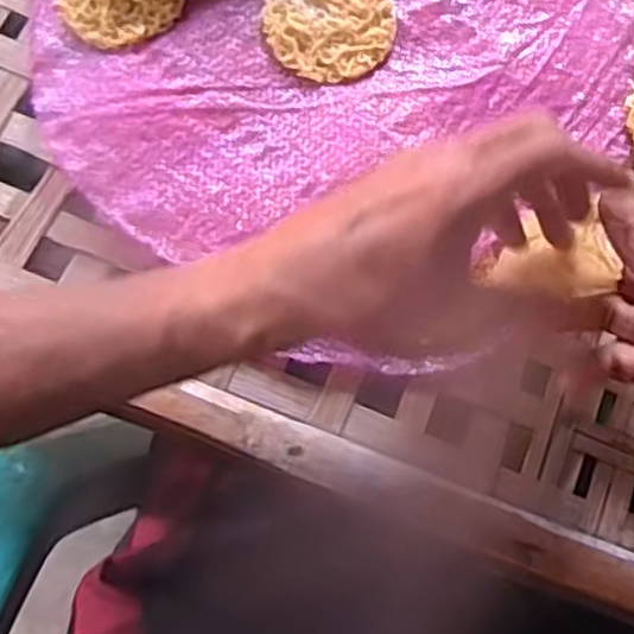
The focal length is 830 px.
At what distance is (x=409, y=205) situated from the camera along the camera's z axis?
0.312m

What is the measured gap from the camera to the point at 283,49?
18.22 inches

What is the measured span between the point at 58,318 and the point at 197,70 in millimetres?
179

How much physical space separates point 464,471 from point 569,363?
0.257 feet

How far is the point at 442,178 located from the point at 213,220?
6.82 inches

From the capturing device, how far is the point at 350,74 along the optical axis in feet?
1.505

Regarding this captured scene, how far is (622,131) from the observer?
0.439m

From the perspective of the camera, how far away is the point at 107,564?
581 millimetres

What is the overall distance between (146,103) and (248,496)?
10.45 inches

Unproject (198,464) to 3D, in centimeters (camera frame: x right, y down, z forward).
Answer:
(-7.4, 9.5, 58.5)

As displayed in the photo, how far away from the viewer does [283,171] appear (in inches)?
17.80

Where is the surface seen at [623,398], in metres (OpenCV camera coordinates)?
(0.163, 0.043, 0.425)

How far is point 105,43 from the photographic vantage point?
0.474 metres

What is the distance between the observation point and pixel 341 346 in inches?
17.37

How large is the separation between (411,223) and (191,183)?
18.0 cm

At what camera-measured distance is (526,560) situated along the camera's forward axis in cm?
42.6

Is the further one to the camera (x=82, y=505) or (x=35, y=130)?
(x=82, y=505)

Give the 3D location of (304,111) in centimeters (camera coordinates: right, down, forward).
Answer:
(-0.6, -11.6, 46.0)

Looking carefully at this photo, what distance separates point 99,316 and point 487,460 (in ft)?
0.682
